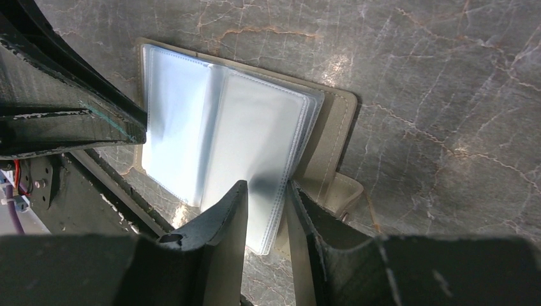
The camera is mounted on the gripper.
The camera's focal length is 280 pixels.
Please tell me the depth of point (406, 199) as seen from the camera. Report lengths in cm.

approximately 13.2 centimetres

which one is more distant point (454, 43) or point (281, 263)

point (281, 263)

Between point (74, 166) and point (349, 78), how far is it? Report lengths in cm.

approximately 28.6 centimetres

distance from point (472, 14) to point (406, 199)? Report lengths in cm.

approximately 8.2 centimetres

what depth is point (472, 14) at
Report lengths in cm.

approximately 10.7 centimetres

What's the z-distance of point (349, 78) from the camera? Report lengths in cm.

approximately 13.4 centimetres

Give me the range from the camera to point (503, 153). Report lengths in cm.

approximately 11.0 centimetres

